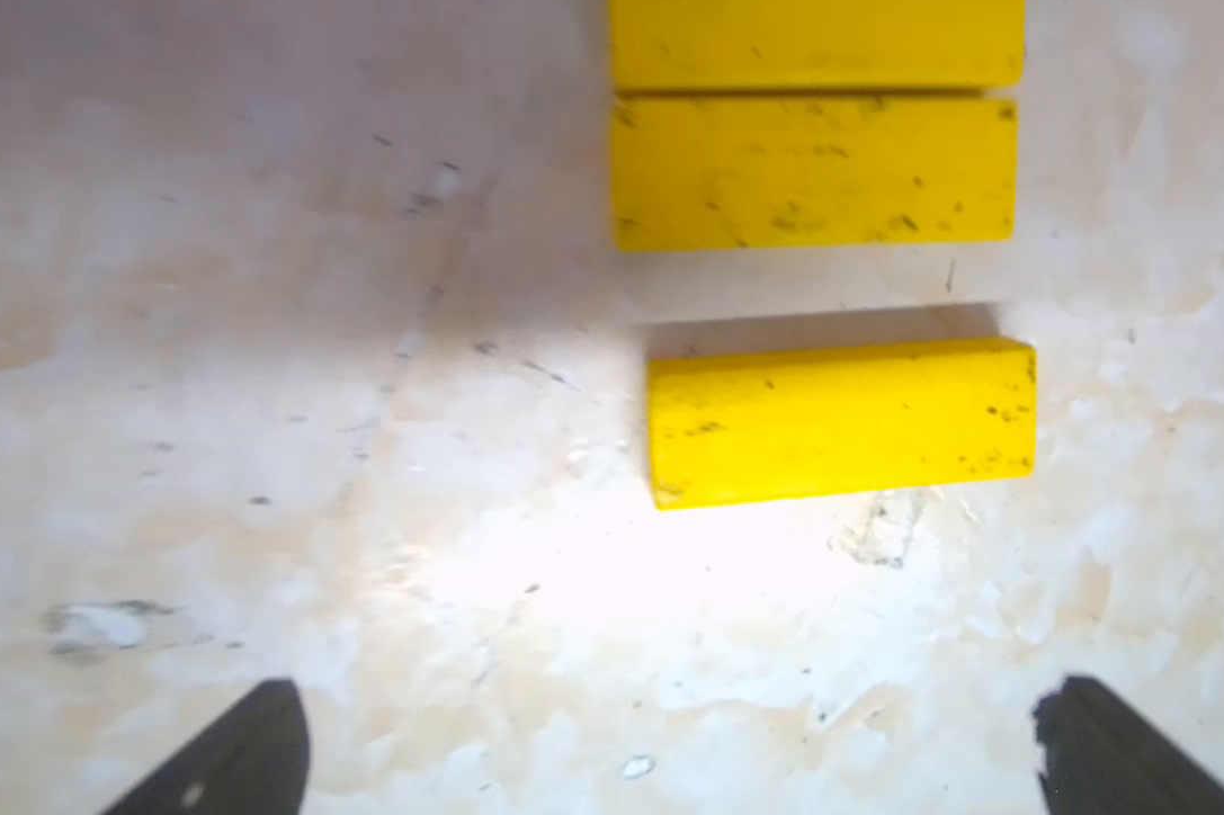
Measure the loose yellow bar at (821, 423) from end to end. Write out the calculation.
Physical span ≈ 9.0 cm
Edges: (650, 436), (1035, 409)
Span in the image = √((1035 − 650)² + (436 − 409)²) = 386 px
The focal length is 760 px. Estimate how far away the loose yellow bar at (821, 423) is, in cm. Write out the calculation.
Depth = focal length × physical span ÷ span in the image = 760 × 9.0 ÷ 386 = 17.7 cm
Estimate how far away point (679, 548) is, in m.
0.185
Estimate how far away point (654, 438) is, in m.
0.165
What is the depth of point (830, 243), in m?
0.166
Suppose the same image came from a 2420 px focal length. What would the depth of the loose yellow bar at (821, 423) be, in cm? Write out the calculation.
Depth = focal length × physical span ÷ span in the image = 2420 × 9.0 ÷ 386 = 56.4 cm
